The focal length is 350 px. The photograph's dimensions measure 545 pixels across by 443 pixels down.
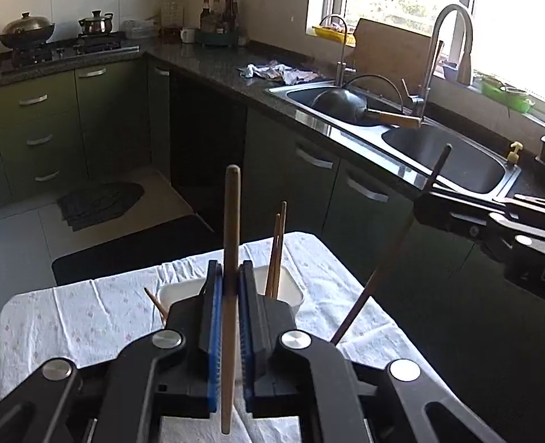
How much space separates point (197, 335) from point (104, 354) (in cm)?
42.4

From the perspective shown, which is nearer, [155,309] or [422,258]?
[155,309]

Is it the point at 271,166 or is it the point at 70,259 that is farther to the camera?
the point at 70,259

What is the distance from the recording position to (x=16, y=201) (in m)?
1.56

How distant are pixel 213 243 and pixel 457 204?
1.53 metres

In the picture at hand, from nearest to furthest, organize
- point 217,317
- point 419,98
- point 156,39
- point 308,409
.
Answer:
1. point 308,409
2. point 217,317
3. point 419,98
4. point 156,39

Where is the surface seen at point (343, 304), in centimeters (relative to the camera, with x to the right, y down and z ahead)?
(12.0, 13.9, 56.4)

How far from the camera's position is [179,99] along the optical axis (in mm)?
1476

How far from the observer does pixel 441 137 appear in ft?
3.48

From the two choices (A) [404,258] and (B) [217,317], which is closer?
(B) [217,317]

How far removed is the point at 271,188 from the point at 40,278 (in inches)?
43.87

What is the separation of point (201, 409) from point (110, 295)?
0.50 meters

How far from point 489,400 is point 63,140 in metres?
2.11

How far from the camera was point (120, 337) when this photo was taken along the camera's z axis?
0.45 metres

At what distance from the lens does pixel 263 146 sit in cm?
113.5

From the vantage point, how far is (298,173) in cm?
104.3

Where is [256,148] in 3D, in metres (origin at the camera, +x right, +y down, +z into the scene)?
(-0.053, -0.247, 1.170)

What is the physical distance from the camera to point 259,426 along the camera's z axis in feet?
1.26

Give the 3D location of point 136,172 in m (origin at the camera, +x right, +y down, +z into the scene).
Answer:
(-0.856, -0.300, 2.078)

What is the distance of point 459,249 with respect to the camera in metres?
0.70

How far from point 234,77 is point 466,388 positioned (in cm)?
130.6

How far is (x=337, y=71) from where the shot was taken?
1.29 meters

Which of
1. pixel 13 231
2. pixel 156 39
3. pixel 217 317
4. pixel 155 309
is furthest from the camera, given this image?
pixel 156 39
